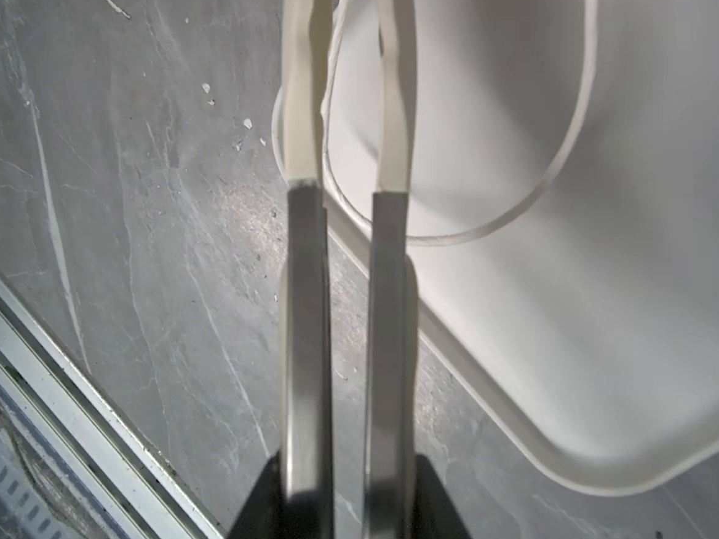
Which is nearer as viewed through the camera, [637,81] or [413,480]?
[413,480]

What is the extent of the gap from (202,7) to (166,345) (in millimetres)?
169

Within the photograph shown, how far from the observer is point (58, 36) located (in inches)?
8.26

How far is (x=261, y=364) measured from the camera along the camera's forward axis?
0.741 feet

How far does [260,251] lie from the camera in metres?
0.211

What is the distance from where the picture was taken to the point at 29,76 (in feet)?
0.719

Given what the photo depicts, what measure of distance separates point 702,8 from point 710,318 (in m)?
0.108

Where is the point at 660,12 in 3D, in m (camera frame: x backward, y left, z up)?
(-0.149, -0.109, 0.088)

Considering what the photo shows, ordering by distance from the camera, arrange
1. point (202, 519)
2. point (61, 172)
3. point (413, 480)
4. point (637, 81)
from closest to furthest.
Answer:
point (413, 480)
point (637, 81)
point (61, 172)
point (202, 519)

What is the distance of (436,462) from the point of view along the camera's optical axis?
21.5 centimetres

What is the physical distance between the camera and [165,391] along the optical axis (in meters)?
0.245

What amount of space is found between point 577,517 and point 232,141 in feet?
0.771

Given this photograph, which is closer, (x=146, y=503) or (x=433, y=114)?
(x=433, y=114)

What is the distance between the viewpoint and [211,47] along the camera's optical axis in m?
0.192

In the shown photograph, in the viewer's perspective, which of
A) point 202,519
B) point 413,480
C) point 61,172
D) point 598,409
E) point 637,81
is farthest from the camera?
point 202,519

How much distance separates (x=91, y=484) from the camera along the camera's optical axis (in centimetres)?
27.3

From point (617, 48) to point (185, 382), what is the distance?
256mm

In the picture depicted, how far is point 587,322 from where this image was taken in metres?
0.180

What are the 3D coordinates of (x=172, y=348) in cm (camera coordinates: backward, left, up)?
(-23.7, 10.7, -4.2)

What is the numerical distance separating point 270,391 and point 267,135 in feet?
0.417

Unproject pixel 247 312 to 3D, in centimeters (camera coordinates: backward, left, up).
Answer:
(-22.1, 5.9, -2.1)

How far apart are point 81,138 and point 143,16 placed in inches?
2.85

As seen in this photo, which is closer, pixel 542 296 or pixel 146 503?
pixel 542 296
